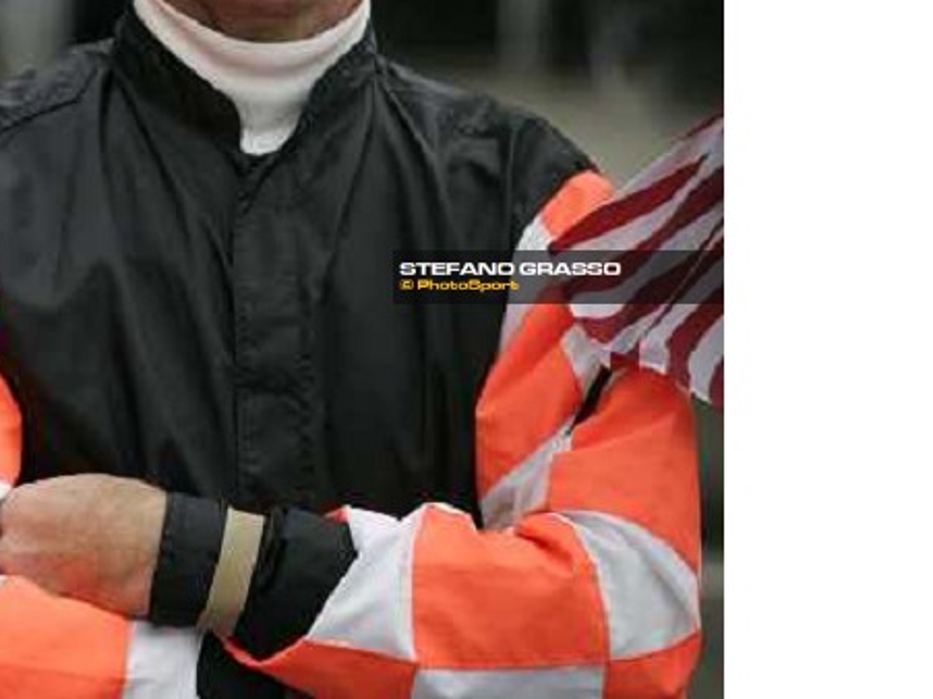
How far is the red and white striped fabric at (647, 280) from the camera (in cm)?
686.7
